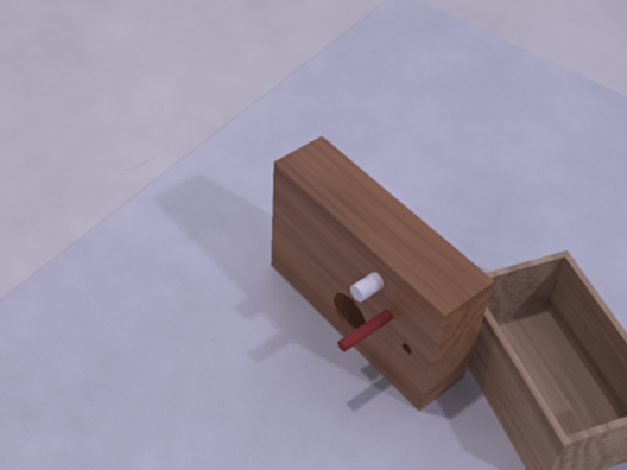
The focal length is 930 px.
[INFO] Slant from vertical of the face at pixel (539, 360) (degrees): 90
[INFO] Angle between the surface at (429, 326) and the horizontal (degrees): 90
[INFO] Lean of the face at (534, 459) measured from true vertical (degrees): 0
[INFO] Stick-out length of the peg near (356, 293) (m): 0.01
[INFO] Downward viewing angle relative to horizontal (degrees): 49
